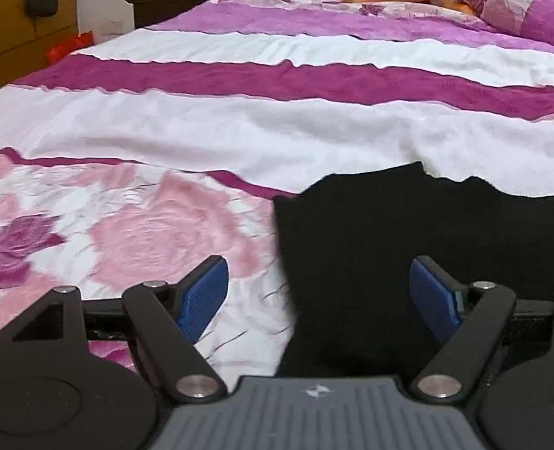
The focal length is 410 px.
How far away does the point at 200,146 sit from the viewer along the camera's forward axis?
0.355 m

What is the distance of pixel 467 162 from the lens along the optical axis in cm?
33.5

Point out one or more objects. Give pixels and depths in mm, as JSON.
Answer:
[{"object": "black garment", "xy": [513, 263], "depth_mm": 235}, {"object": "flowered bedspread", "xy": [112, 241], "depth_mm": 263}]

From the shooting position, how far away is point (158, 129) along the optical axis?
393 millimetres

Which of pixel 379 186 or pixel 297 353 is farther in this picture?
pixel 379 186

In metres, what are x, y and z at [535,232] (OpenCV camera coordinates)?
(0.186, 0.011, 0.257)

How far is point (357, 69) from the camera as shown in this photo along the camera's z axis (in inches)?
23.00

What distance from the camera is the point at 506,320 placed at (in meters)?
0.081

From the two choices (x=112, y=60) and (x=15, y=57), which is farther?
(x=15, y=57)

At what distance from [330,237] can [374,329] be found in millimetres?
80

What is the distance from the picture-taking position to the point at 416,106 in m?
0.421

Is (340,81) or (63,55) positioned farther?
(63,55)

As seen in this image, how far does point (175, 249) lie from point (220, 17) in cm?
103.6

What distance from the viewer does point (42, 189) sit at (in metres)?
0.318

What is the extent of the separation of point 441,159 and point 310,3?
3.950 ft

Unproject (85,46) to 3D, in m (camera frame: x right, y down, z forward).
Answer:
(-1.195, -1.030, 2.134)

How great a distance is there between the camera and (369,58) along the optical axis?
0.629 meters

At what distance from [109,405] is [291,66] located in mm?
627
